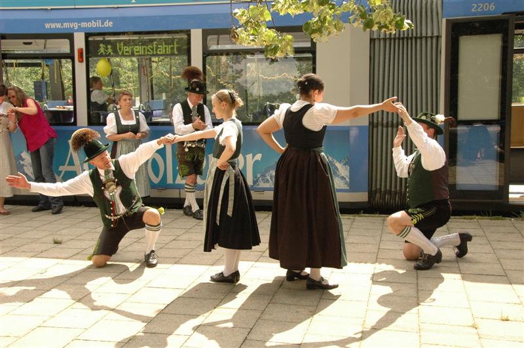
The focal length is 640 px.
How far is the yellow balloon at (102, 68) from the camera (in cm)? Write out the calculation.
Edge pixels: (103, 58), (103, 77)
True size ≈ 29.0 cm
Apparent size = 77 - 58 = 19 px
Distance from the camera = focal length × true size / apparent size = 640 × 29.0 / 19 = 976.8 cm
